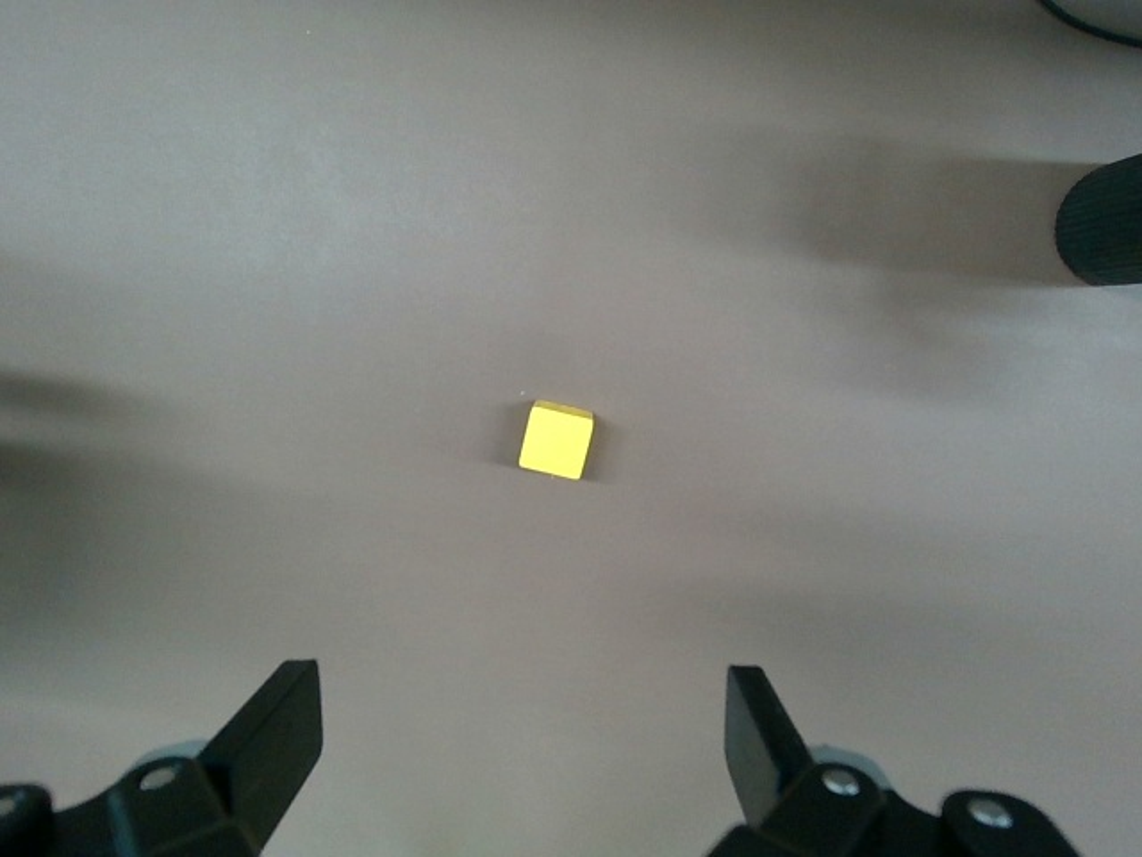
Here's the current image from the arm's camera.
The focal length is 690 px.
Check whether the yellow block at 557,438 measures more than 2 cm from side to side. yes
